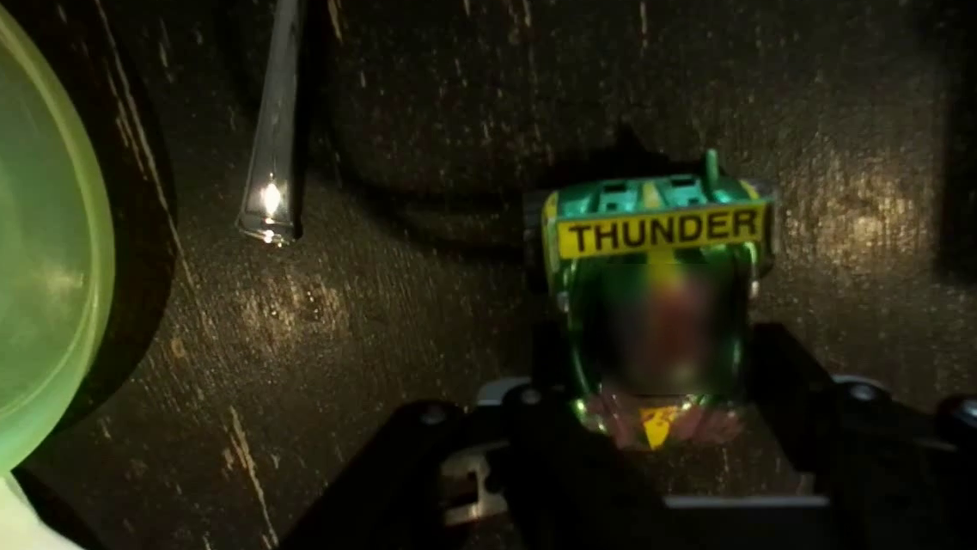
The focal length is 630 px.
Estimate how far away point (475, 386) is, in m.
0.205
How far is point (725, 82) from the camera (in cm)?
17.7
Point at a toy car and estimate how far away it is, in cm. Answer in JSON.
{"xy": [657, 242], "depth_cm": 14.4}
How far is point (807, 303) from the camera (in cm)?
19.5
